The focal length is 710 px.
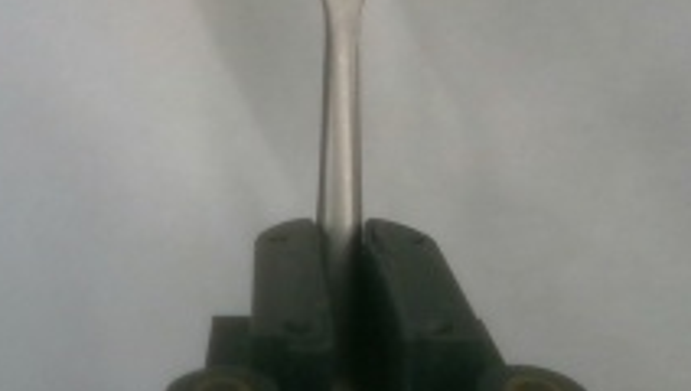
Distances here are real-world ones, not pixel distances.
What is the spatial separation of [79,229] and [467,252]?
82 millimetres

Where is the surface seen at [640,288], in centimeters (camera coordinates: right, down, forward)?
(6.1, 1.9, 15.2)

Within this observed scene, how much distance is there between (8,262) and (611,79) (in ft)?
0.44

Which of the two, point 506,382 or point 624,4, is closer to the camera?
point 506,382

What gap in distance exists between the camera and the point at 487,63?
0.16 m

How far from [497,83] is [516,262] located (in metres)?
0.04

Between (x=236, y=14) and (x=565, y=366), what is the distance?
0.10 metres

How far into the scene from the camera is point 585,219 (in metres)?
0.15

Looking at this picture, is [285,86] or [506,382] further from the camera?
[285,86]

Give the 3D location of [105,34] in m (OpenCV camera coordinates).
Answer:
(-0.052, -0.035, 0.150)

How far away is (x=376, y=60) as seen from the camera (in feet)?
0.51

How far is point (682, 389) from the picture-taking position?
0.15 meters

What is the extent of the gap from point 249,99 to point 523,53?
59mm

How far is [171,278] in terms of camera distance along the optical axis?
147 millimetres

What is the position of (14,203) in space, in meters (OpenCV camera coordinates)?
(-0.071, 0.002, 0.146)

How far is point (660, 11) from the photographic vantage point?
159 millimetres

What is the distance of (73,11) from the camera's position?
15.0 cm

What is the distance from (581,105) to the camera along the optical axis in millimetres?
156

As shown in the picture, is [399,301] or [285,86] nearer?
[399,301]

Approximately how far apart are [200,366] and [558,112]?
0.303 ft

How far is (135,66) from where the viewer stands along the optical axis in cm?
15.0
